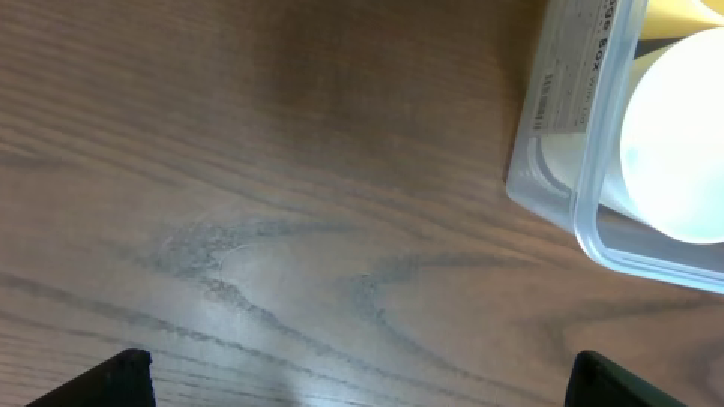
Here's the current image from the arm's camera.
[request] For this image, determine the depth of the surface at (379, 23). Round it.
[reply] 25 cm
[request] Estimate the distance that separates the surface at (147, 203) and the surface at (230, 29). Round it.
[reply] 10 cm
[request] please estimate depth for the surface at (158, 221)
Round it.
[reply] 25 cm
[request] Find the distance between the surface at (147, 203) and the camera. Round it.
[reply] 24 cm
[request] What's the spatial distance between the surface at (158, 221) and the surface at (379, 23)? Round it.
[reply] 15 cm
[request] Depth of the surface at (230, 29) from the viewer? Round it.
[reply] 24 cm
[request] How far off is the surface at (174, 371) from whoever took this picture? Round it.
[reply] 26 cm
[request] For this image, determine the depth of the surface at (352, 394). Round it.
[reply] 27 cm
